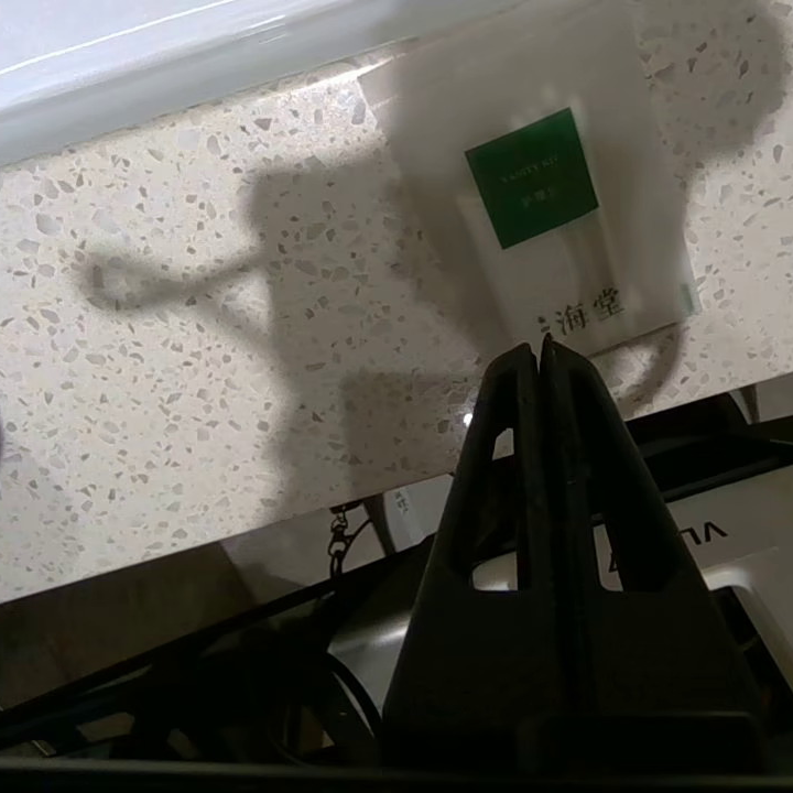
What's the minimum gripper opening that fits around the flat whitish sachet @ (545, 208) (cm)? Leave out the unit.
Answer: 2.9
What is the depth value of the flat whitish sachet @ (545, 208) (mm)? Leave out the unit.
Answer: 192
